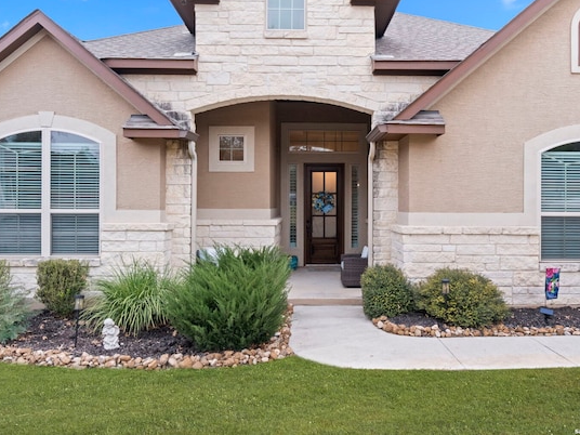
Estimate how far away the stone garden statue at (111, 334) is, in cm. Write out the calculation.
Edge pixels: (110, 318), (110, 350)
Real size ≈ 41.0 cm
Apparent size = 350 − 318 = 32 px
Focal length ≈ 490 px
Depth = focal length × real size ÷ apparent size = 490 × 41.0 ÷ 32 = 627.8 cm
